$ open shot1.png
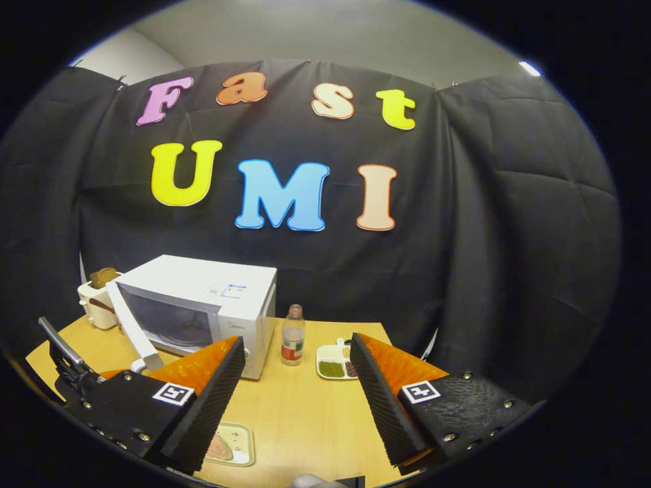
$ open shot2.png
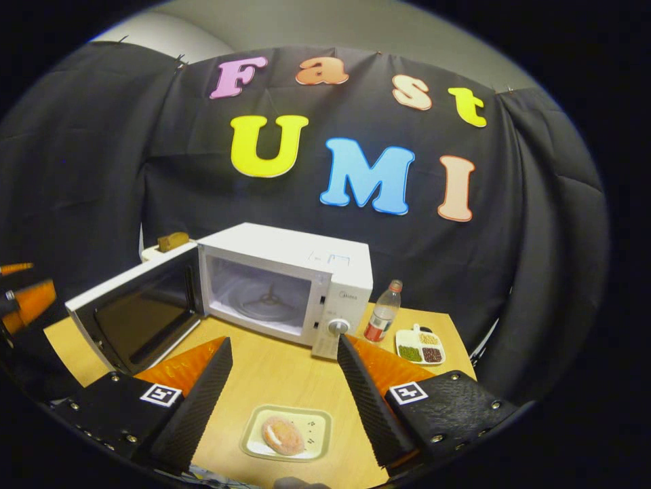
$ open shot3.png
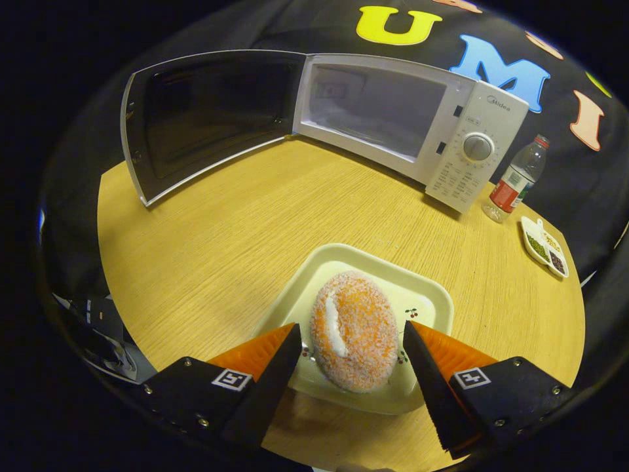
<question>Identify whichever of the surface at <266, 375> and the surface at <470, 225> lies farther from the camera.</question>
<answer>In terms of distance to the camera, between the surface at <266, 375> and the surface at <470, 225> the larger belongs to the surface at <470, 225>.</answer>
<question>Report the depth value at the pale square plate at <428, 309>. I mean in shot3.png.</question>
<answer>Looking through the camera, the pale square plate at <428, 309> is about 6.4 inches away.</answer>
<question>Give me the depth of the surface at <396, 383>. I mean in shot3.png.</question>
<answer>The depth at the surface at <396, 383> is 4.6 inches.</answer>
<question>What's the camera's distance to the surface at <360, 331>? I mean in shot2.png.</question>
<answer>The surface at <360, 331> lies at roughly 22.5 inches from the camera.</answer>
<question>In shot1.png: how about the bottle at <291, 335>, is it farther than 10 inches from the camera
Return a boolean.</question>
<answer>true</answer>
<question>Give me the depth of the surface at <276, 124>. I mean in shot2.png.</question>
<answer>In camera coordinates, the surface at <276, 124> has a depth of 29.0 inches.</answer>
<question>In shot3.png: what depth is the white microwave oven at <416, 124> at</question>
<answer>From the lens, the white microwave oven at <416, 124> is about 10.7 inches away.</answer>
